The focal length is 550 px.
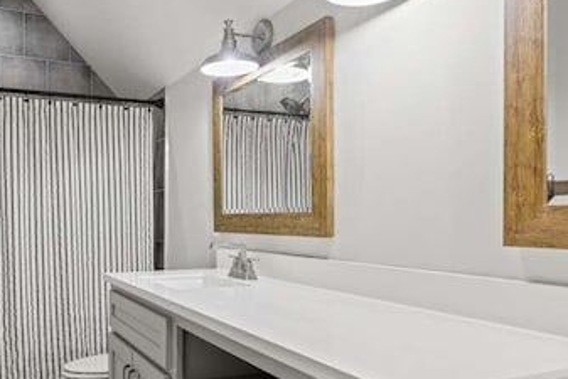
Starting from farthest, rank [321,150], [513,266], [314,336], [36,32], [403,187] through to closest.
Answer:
1. [36,32]
2. [321,150]
3. [403,187]
4. [513,266]
5. [314,336]

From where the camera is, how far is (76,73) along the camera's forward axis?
12.3 ft

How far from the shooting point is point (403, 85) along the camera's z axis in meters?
1.67

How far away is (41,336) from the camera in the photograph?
282 centimetres

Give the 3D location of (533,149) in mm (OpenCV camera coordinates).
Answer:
(533, -83, 1300)

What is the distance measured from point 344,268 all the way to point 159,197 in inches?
70.3

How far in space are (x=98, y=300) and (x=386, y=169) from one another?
198 cm

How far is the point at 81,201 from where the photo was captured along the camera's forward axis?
297 cm

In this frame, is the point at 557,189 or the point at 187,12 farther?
the point at 187,12

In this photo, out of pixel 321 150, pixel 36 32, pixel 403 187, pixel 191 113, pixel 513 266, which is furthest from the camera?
pixel 36 32

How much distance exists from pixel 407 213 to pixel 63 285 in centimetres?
206

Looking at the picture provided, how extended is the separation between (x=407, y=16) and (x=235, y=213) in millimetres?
1180

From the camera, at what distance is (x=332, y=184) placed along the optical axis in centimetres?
193

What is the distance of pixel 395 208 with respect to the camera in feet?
5.53

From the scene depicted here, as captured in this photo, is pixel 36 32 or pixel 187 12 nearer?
pixel 187 12

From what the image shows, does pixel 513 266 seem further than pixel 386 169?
No

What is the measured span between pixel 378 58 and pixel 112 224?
6.23 ft

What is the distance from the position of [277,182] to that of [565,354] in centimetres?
129

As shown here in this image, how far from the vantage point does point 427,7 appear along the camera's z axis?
1.60m

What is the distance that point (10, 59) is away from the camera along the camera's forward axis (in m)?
3.55

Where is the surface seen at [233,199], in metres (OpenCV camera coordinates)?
(-0.24, 0.05, 2.52)

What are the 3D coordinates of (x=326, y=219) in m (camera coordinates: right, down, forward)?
(0.14, 0.11, 1.93)

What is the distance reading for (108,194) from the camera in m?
3.05
